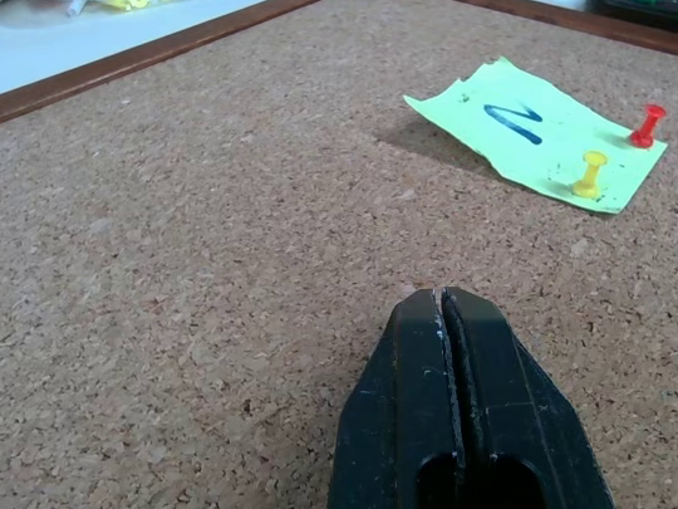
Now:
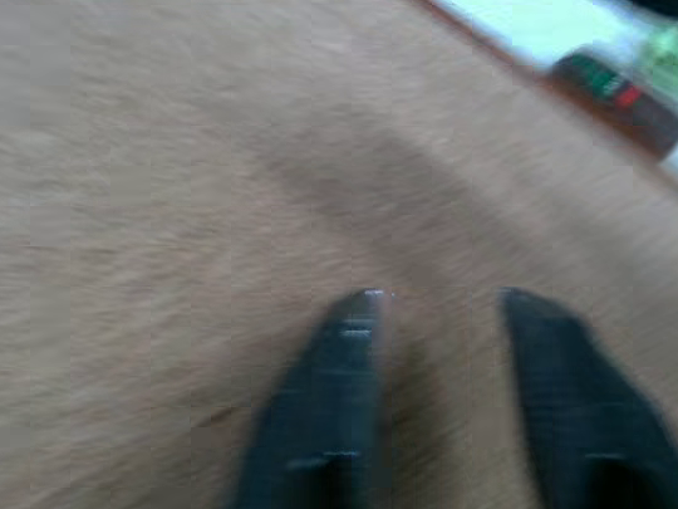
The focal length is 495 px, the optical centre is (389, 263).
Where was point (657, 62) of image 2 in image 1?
out of view
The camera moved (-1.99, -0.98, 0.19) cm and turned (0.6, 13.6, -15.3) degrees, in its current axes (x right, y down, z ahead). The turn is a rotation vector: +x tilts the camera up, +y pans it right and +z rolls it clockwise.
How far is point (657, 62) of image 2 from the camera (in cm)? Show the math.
Same point in image 1: out of view, so can't triangulate
Estimated depth ~ 39.7 cm
